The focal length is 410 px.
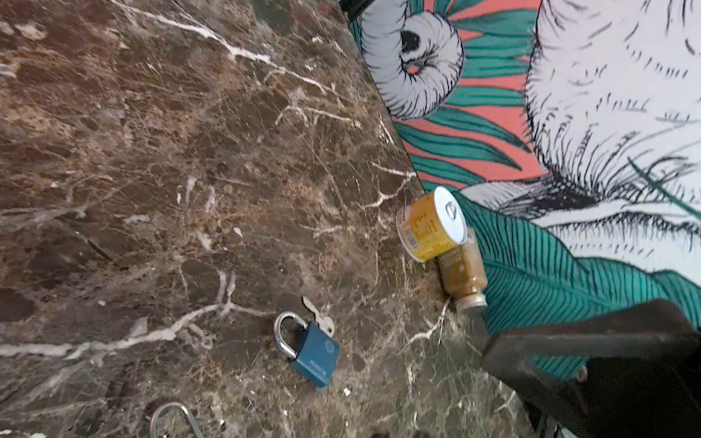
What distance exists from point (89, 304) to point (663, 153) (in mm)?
643

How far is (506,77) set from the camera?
61.8 centimetres

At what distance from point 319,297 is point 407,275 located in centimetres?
15.6

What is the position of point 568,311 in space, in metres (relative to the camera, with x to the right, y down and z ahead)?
(0.346, 0.136, 0.606)

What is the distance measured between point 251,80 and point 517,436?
0.54 meters

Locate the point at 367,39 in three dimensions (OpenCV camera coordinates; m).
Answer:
(0.036, -0.309, 0.751)

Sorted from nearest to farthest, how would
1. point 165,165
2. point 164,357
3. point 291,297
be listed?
point 164,357
point 165,165
point 291,297

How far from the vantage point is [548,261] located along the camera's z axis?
2.018 feet

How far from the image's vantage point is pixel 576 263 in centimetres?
59.1

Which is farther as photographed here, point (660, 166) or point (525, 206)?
point (525, 206)

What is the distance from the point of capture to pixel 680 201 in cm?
50.4

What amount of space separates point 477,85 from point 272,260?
464 mm

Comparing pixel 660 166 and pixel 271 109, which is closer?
pixel 271 109

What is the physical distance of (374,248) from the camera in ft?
1.54

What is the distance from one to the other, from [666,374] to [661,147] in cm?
49.3

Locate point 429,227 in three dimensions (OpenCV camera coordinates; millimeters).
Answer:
(99, 9, 496)

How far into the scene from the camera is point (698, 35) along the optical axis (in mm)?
472

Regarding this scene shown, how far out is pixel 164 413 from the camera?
0.25 meters

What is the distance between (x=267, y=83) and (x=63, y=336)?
0.981 ft

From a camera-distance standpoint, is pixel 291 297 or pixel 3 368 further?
pixel 291 297

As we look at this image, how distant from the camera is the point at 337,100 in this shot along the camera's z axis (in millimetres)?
551

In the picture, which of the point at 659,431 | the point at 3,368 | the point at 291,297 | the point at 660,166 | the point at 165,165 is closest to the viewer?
the point at 659,431

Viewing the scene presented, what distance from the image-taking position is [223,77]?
40.7 cm
